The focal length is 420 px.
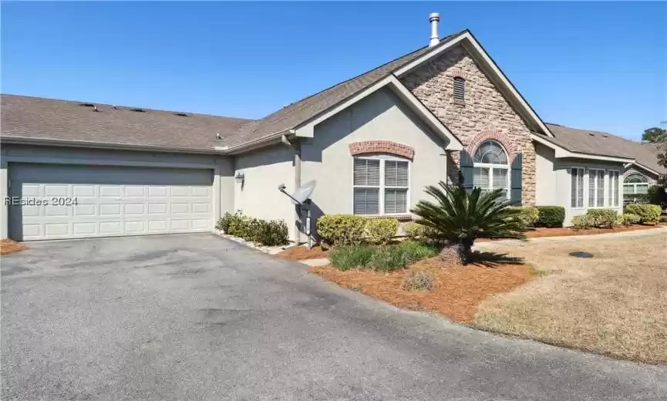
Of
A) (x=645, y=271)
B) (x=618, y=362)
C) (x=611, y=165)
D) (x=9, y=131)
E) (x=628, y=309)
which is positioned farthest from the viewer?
(x=611, y=165)

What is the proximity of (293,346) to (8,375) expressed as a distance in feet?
9.16

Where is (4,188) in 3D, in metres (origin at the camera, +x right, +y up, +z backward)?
(-10.20, 0.37, -13.06)

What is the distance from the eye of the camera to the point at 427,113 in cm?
1342

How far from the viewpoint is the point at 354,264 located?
29.5 ft

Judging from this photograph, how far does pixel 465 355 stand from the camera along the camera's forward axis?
466cm

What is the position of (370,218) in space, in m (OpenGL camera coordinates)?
(1.07, -0.52, -12.16)

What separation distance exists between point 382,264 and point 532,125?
43.8ft

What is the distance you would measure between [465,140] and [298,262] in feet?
31.6

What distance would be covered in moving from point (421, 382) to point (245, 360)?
1.82 m

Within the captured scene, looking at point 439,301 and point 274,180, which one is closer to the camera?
point 439,301

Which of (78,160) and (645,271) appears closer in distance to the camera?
(645,271)

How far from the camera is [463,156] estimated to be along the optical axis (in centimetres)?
1616

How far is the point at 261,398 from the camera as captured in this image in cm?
368

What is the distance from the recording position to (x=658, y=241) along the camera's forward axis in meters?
13.6

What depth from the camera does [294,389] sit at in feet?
12.6

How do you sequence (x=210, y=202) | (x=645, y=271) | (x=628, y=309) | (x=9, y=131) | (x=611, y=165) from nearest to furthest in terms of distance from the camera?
(x=628, y=309) → (x=645, y=271) → (x=9, y=131) → (x=210, y=202) → (x=611, y=165)

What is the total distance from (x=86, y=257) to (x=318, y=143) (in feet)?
22.3

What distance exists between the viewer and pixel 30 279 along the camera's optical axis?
8.31 m

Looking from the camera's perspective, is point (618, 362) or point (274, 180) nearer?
point (618, 362)

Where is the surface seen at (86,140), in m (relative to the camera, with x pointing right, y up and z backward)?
(-8.22, 1.99, -14.05)

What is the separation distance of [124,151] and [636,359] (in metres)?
15.3

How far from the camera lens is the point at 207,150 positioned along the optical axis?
16156 millimetres
